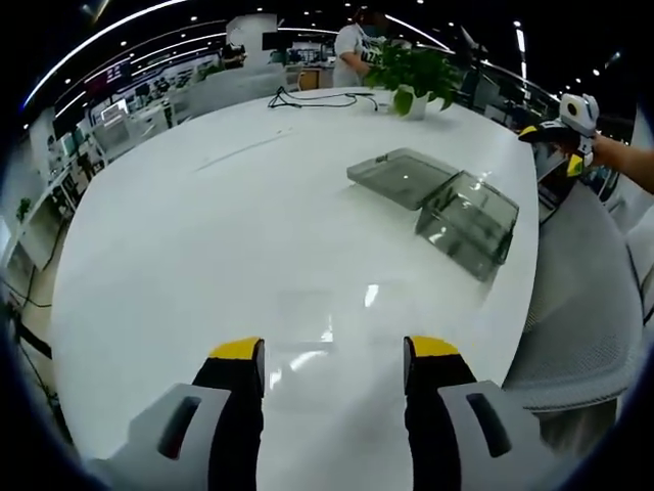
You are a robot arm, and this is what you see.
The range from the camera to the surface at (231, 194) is 28.8cm.
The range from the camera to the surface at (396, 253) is 22.7cm.
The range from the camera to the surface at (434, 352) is 8.3cm.
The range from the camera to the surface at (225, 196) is 28.6cm.
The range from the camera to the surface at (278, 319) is 17.3cm.
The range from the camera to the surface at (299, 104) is 67.3cm.
